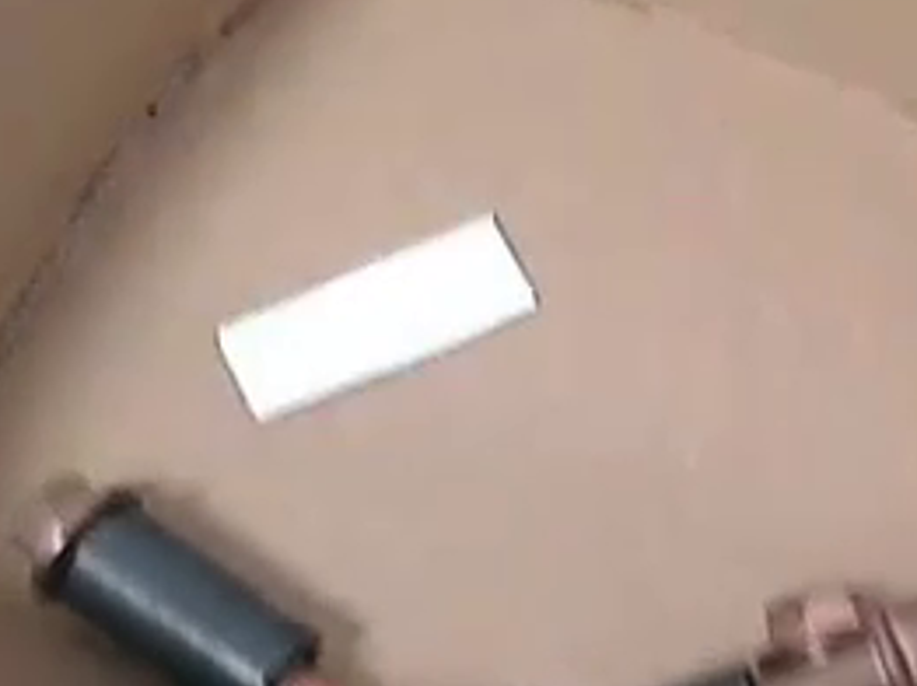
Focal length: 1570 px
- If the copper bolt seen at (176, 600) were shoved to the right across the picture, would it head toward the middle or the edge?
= the middle
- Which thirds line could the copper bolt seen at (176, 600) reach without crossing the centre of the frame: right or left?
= left
